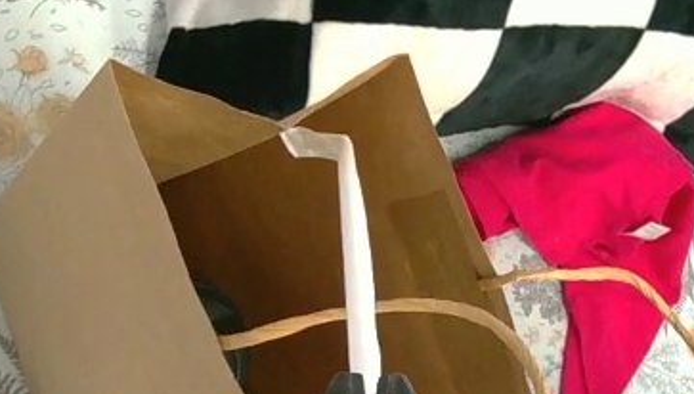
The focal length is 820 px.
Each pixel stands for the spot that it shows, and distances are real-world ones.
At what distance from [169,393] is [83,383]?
110 millimetres

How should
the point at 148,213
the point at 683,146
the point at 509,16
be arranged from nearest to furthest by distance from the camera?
1. the point at 148,213
2. the point at 509,16
3. the point at 683,146

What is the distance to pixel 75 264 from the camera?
334mm

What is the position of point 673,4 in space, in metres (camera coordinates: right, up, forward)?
(0.266, 0.155, 0.670)

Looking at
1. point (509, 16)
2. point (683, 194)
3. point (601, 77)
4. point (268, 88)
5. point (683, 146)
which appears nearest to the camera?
point (268, 88)

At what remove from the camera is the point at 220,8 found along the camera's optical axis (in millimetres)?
567

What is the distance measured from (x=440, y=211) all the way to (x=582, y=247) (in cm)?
49.7

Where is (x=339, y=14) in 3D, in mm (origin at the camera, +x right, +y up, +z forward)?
(-4, 113, 527)

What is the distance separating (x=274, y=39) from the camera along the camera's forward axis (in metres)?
0.535

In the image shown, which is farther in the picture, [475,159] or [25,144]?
[475,159]

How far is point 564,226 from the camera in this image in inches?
29.59

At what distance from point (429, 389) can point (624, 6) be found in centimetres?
40.3

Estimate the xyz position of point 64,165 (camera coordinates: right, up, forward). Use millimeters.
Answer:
(-105, 11, 314)

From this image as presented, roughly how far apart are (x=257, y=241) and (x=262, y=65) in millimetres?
177

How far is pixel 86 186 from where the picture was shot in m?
0.297

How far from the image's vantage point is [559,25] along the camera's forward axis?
61.5cm

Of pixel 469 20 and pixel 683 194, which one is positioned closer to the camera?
pixel 469 20

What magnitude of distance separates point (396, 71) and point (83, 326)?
0.169 meters

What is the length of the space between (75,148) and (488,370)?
0.182 meters

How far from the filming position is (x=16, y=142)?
0.538 metres

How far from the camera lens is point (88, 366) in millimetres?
358

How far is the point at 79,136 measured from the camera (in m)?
0.292

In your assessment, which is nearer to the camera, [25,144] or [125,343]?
[125,343]
